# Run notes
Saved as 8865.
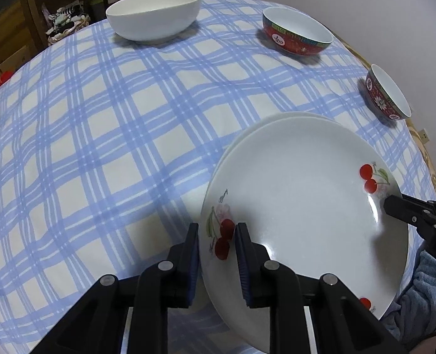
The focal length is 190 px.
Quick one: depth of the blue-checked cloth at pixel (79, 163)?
Close to 5.4 inches.
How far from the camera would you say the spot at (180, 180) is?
5.7 inches, roughly.
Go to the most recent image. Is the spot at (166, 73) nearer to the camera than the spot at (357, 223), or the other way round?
The nearer one is the spot at (357, 223).
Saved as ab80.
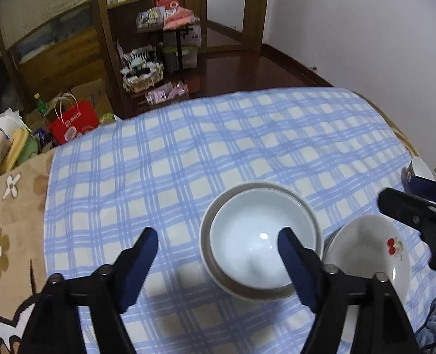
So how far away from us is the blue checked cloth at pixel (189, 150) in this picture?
Approximately 12.5 inches.
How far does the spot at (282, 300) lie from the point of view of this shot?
Approximately 7.5 inches.
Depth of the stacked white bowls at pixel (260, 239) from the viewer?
Roughly 8.3 inches.
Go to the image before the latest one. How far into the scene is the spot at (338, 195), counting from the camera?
5.9 inches.
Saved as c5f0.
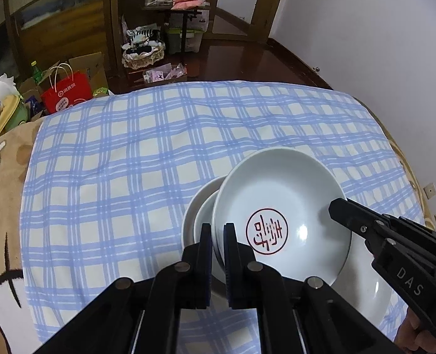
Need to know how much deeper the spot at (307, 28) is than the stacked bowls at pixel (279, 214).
The spot at (307, 28) is farther by 41.9 inches.
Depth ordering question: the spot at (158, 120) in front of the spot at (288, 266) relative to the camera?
no
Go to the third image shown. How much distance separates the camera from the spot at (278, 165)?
Its depth is about 6.0 inches.
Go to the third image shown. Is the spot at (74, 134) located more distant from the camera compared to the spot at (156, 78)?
no
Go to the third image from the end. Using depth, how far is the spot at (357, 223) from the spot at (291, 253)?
roughly 3.1 inches
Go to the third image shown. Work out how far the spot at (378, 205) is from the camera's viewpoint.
Depth: 10.7 inches.
